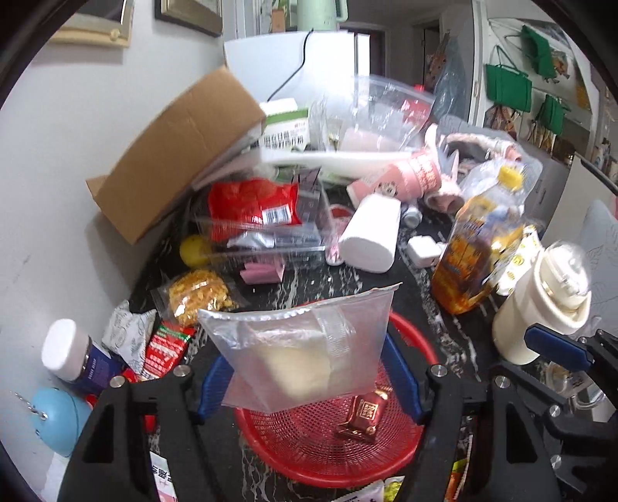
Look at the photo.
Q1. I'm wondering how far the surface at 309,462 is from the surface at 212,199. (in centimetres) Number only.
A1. 34.3

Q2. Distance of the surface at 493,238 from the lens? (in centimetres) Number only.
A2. 18.8

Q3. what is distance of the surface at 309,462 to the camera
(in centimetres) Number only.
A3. 14.7

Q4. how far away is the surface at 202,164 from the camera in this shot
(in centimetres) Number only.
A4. 22.7

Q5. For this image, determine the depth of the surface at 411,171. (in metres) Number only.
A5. 0.375

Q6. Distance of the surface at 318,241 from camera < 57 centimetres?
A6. Yep.

